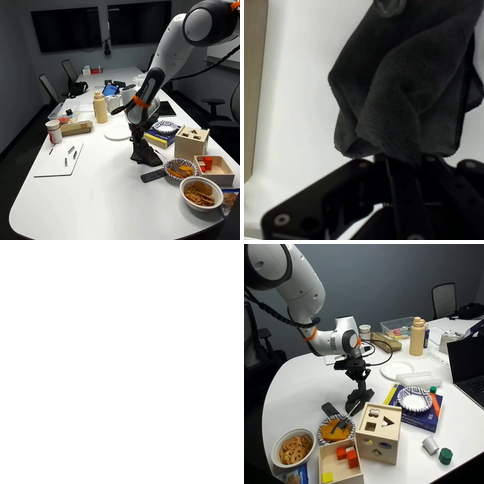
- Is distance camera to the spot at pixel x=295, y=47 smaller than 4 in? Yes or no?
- No
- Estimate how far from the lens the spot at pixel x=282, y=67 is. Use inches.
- 9.0 in
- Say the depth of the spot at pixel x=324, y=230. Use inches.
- 3.4 in
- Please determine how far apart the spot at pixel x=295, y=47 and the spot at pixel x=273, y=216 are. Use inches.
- 6.8 in
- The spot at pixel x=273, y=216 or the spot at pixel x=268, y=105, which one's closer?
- The spot at pixel x=273, y=216
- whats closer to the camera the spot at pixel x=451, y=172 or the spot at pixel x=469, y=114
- The spot at pixel x=451, y=172
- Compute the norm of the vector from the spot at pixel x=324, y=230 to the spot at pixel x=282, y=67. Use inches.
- 7.1 in
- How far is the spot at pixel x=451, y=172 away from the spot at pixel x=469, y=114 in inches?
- 5.1 in
